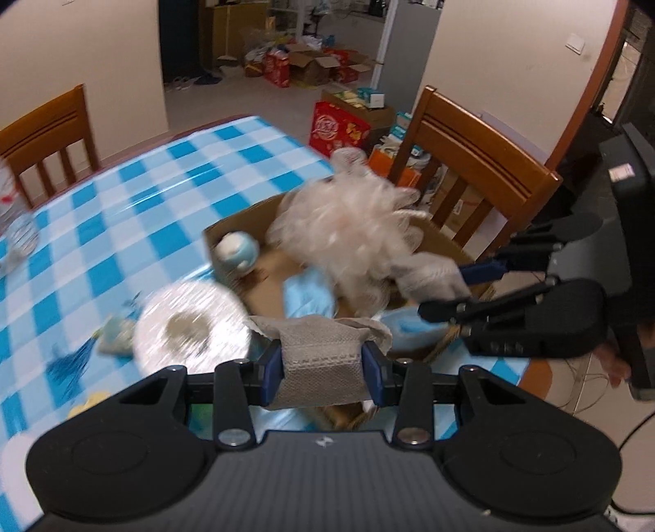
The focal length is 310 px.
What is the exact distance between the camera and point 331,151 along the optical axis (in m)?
1.861

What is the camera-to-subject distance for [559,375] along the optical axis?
1.220m

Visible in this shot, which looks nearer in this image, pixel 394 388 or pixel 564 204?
pixel 394 388

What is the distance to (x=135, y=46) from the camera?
1184mm

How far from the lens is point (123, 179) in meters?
0.464

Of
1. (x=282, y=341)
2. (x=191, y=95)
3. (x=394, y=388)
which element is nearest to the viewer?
(x=394, y=388)

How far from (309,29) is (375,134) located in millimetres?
3028

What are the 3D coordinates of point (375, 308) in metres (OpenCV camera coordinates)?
(0.056, 0.037, 0.332)

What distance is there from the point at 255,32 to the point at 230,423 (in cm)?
399.5

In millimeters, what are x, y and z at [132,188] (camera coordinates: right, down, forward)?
(-342, -155, 452)

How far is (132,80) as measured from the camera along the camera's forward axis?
4.412ft

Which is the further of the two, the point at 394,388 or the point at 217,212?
the point at 217,212

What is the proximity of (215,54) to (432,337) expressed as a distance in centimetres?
386.1

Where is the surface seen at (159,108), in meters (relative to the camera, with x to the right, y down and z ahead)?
(-1.131, -1.144, 1.643)

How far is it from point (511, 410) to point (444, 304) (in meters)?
0.145

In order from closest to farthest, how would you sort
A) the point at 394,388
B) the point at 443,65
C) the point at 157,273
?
the point at 394,388 → the point at 157,273 → the point at 443,65

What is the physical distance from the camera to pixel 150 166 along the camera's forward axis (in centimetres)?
49.2

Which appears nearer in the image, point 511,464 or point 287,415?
point 511,464

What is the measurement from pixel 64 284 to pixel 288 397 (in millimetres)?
406

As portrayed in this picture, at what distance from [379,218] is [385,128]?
65.30 inches

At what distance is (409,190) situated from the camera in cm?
33.5

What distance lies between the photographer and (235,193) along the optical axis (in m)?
0.471

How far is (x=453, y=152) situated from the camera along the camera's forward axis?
2.094ft
